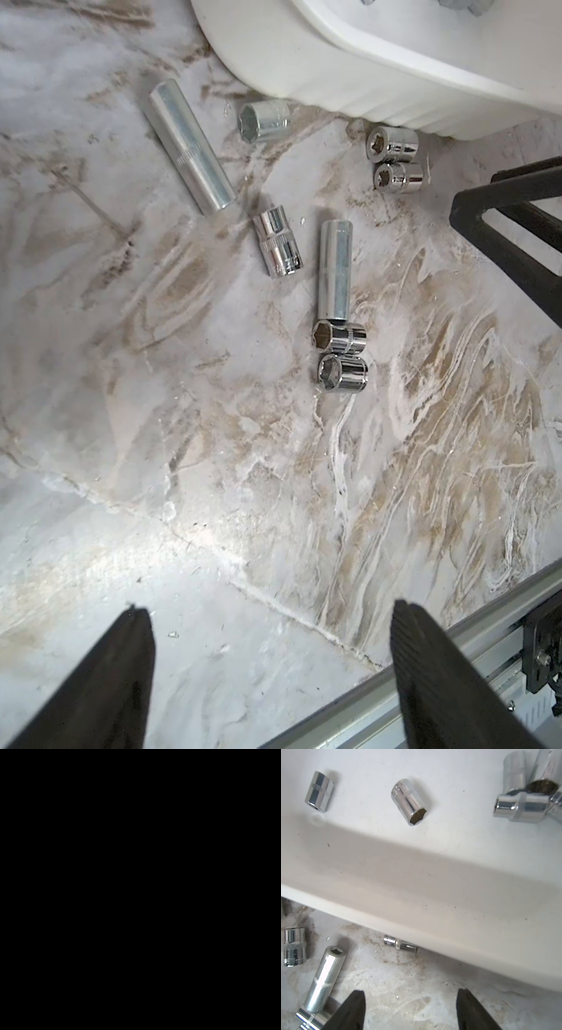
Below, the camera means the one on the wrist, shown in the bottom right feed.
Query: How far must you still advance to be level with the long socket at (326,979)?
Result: ~3.4cm
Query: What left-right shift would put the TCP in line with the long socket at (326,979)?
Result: left: 7.0cm
